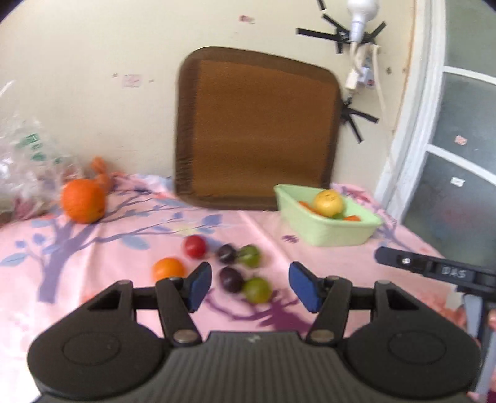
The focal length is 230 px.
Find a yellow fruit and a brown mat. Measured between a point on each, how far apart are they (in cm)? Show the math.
Yellow fruit: at (328, 201), depth ≈ 44.4 cm
Brown mat: at (257, 127), depth ≈ 46.2 cm
Difference across the image ≈ 21.0 cm
Depth difference = 46.2 - 44.4 = 1.8 cm
Distance = sqrt(difference across the image^2 + depth difference^2) = sqrt(21.0^2 + 1.8^2) = 21.1 cm
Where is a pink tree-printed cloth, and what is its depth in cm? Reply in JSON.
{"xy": [147, 320], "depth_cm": 16.8}
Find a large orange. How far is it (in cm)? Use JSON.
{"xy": [83, 201], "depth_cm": 24.5}
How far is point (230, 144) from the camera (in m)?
0.461
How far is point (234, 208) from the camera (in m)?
0.433
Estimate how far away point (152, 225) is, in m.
0.309
